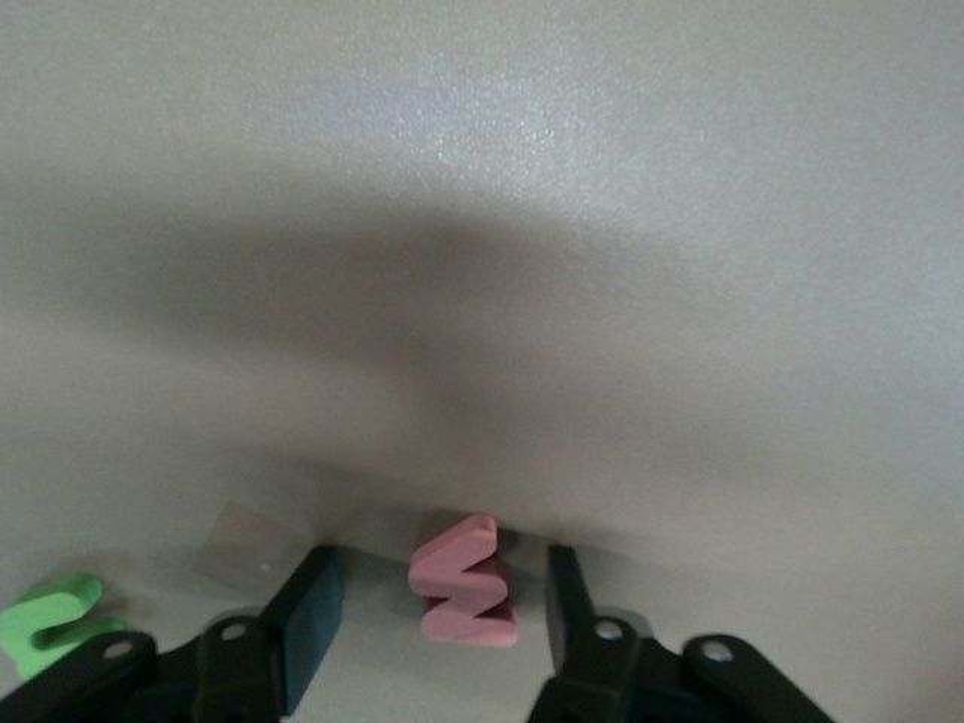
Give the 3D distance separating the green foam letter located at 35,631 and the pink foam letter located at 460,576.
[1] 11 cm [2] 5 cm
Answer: 1
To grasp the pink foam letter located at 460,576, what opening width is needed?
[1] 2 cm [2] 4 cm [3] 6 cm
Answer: 1
